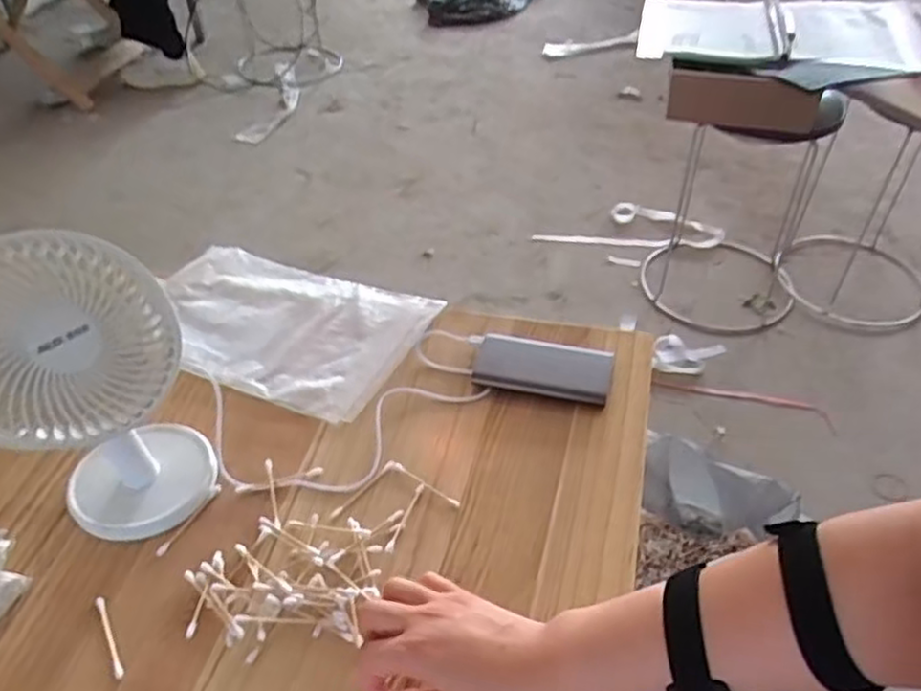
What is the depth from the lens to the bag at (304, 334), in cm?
74.3
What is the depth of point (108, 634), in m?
0.508
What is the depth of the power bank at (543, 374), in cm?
70.0
